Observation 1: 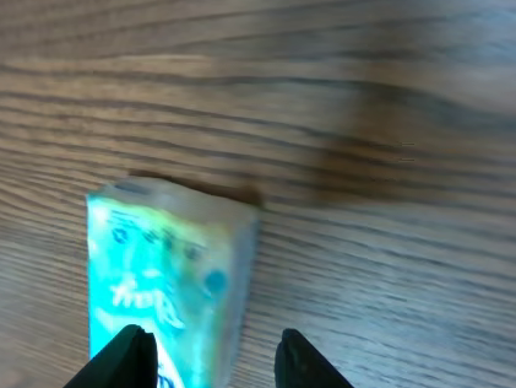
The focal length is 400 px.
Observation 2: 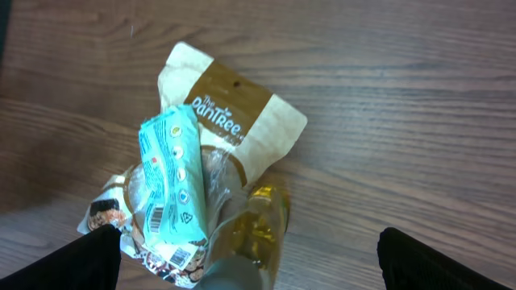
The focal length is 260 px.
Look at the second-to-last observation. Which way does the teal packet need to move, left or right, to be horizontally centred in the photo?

right

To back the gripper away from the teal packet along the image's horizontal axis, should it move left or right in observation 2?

right

